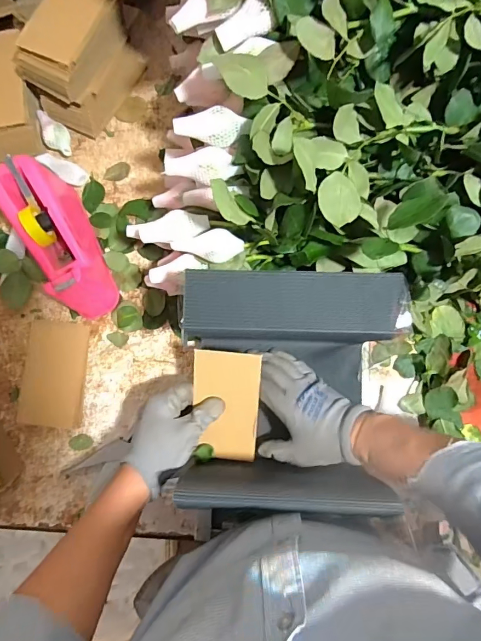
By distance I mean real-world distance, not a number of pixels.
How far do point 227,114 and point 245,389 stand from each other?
302 mm

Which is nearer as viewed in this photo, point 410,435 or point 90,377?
point 410,435

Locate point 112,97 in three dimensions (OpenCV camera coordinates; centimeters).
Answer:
(-18.8, -32.8, 59.9)

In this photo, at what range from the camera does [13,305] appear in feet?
1.922

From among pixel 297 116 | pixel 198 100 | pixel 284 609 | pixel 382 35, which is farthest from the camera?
pixel 198 100

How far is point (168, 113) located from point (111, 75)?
91 millimetres

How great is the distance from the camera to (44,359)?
0.577 meters

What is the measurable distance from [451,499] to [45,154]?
2.189 feet

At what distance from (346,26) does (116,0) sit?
0.332m

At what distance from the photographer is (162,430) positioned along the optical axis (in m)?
0.445

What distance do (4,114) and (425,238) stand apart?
582mm

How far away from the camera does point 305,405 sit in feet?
1.539

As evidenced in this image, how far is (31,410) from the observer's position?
56.7 cm

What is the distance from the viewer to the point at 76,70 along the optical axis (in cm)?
52.2

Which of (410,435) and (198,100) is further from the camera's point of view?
(198,100)

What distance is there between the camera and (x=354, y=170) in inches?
16.45

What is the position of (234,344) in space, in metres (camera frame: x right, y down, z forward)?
(-0.008, 0.032, 0.544)

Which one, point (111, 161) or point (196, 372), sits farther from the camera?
point (111, 161)

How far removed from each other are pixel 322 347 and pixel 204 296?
19.8 centimetres

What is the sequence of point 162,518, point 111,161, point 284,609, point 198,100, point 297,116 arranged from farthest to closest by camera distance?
1. point 111,161
2. point 162,518
3. point 198,100
4. point 297,116
5. point 284,609

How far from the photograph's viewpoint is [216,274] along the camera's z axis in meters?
0.402

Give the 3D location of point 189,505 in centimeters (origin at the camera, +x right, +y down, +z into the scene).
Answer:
(-4.8, 17.5, 38.5)

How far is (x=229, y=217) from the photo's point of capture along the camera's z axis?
389 mm
